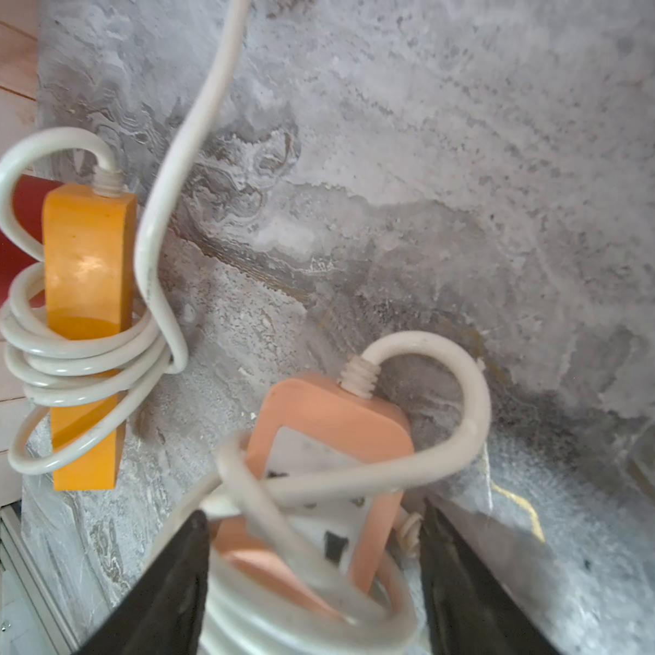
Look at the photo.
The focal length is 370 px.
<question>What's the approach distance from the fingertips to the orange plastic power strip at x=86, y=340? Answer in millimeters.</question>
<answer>83 mm</answer>
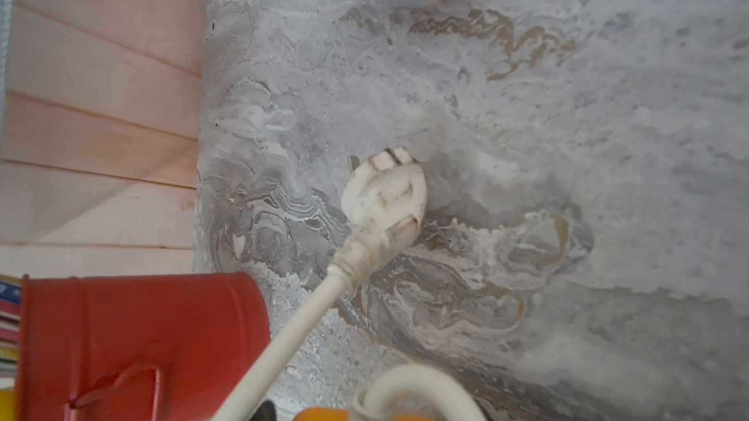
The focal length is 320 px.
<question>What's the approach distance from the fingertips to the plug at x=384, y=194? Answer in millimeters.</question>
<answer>50 mm</answer>
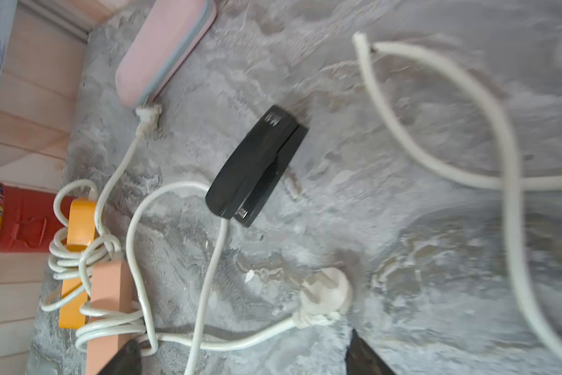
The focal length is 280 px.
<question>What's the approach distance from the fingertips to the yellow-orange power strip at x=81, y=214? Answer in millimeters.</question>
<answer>238 mm</answer>
